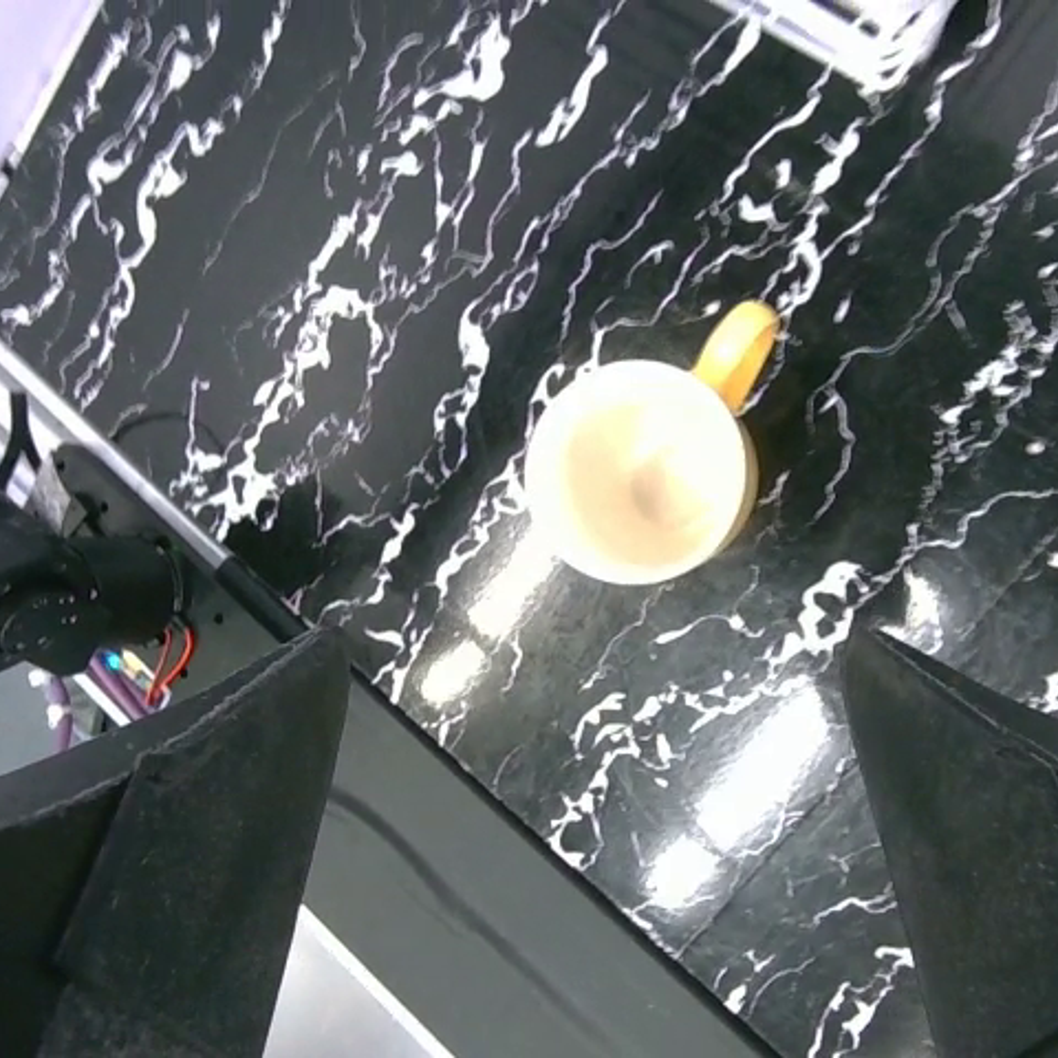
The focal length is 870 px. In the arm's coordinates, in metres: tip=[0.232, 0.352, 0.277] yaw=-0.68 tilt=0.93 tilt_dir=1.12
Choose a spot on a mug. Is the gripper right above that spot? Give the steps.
Mug: pixel (642, 461)
Spot straight below the gripper: (765, 593)
Gap right in the image ≈ -0.033 m
Gap up in the image ≈ 0.052 m
Image right, in the arm's axes = (cos(yaw), sin(yaw)) = (cos(-0.68), sin(-0.68)) = (0.778, -0.629)
Image up, in the arm's axes = (-sin(yaw), cos(yaw)) = (0.629, 0.778)
Move = gap right · image right + gap up · image up = -0.033 · (0.778, -0.629) + 0.052 · (0.629, 0.778) = (0.007, 0.061) m
Goal = tip + move = (0.232, 0.352) + (0.007, 0.061) = (0.239, 0.413) m
Distance to move = √(0.007² + 0.061²) = 0.061 m
Lined up (within 0.02 m)? 0.061 ≥ 0.02, so no
